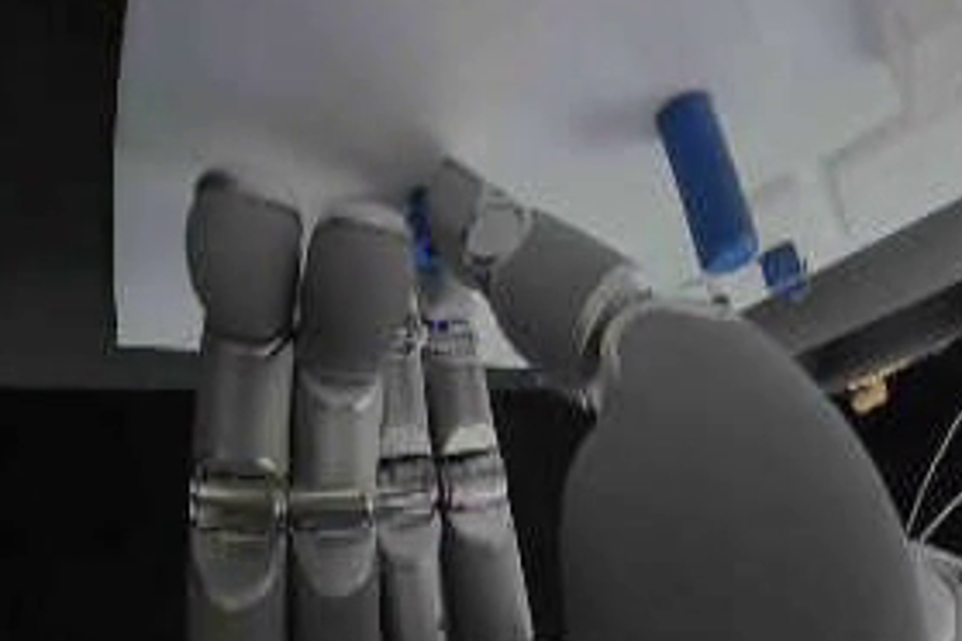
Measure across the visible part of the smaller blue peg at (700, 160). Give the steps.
Physical span ≈ 4.1 cm
Opposite edges: (679, 94), (735, 271)
Apparent span = √((735 - 679)² + (271 - 94)²) = 186 px
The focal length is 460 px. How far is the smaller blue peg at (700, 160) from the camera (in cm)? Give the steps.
Distance from the camera = focal length · physical span / apparent span = 460 · 4.1 / 186 = 10.1 cm
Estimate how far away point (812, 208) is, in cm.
20.1
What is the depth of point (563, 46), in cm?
9.3
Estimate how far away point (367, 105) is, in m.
0.093
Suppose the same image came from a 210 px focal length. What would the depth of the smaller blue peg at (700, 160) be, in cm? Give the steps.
Distance from the camera = focal length · physical span / apparent span = 210 · 4.1 / 186 = 4.6 cm
